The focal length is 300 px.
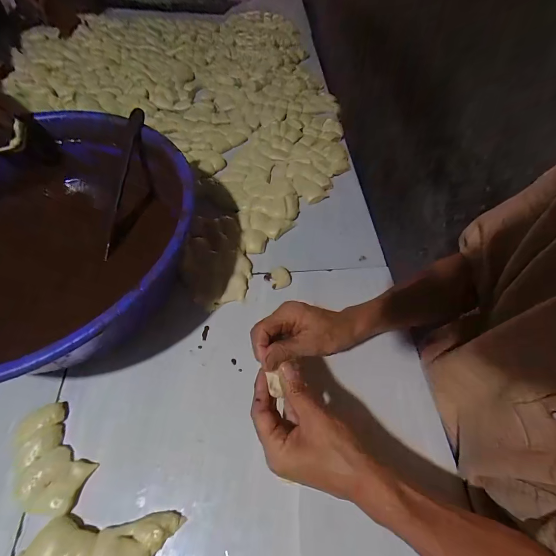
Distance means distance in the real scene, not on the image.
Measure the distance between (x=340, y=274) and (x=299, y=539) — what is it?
0.357 meters

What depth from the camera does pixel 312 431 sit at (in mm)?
262

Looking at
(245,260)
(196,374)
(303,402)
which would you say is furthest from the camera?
(245,260)

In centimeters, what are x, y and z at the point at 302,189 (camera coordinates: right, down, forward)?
(4.9, -17.6, 59.2)

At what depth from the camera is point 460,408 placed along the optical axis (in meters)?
0.335

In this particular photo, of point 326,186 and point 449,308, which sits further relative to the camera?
point 326,186

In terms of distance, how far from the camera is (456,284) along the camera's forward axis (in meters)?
0.367

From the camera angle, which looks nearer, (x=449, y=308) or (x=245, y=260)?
(x=449, y=308)

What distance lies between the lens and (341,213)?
24.16 inches

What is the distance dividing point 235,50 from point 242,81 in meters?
0.151

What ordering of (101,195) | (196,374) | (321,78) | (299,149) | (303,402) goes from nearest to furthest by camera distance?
(303,402) → (196,374) → (101,195) → (299,149) → (321,78)

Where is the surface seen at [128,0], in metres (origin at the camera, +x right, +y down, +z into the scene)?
(-0.540, -1.001, 1.071)

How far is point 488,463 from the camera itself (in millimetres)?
287

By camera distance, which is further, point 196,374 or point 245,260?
point 245,260

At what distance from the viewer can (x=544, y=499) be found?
244 millimetres

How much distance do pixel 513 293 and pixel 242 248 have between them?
1.217 ft

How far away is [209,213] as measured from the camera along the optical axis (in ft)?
1.818

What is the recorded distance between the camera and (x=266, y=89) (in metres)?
0.797

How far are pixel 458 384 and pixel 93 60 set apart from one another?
3.606 feet

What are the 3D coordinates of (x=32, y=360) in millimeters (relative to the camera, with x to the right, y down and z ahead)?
(-228, 77, 275)

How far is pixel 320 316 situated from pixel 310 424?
4.25 inches

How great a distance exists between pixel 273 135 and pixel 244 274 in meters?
0.370

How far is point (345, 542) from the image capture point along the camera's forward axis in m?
0.336
